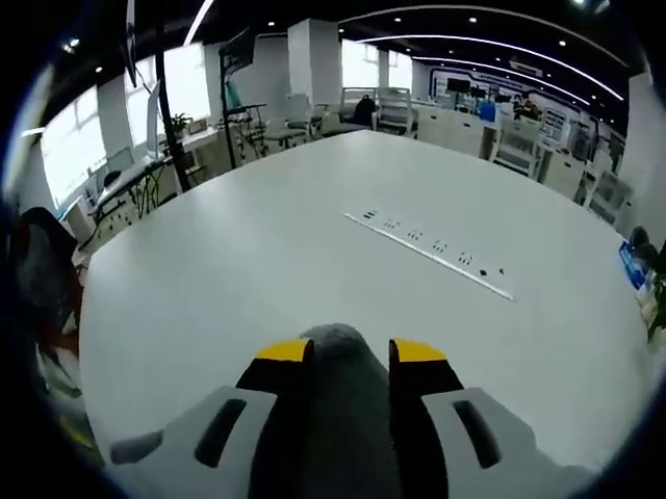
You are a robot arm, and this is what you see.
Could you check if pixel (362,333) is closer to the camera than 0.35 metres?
Yes
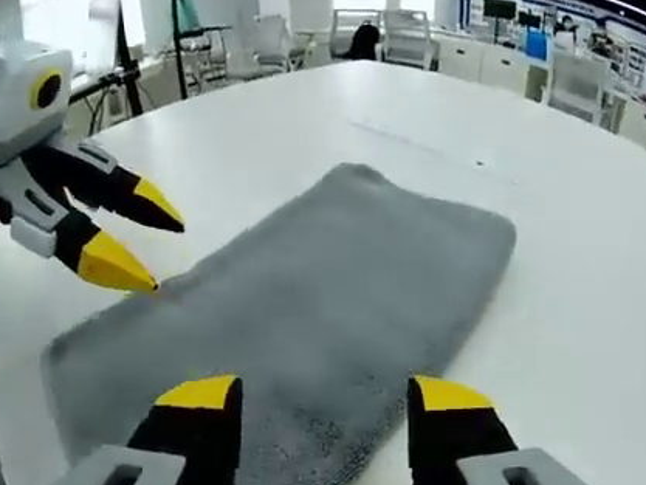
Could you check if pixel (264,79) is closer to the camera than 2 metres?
Yes
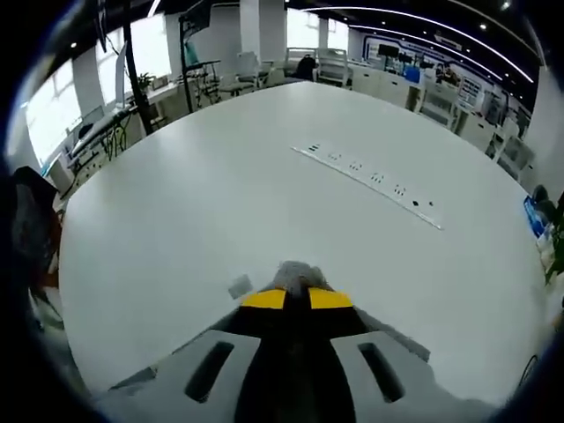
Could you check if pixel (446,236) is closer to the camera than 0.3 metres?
Yes
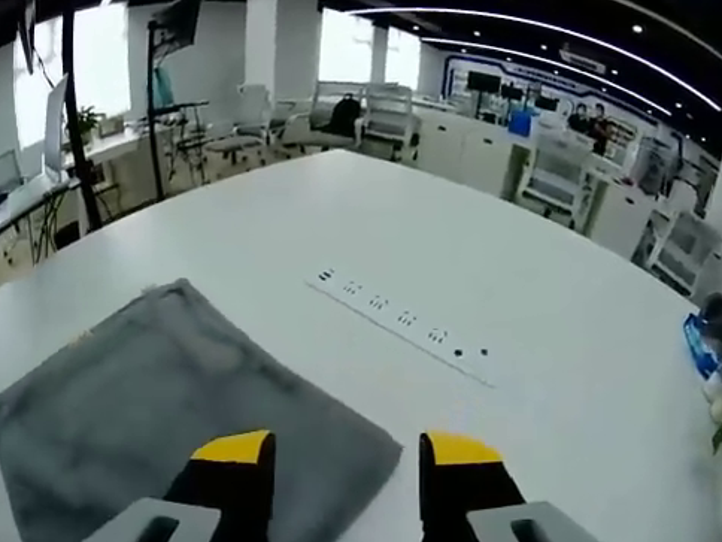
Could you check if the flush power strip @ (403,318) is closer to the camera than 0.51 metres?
Yes
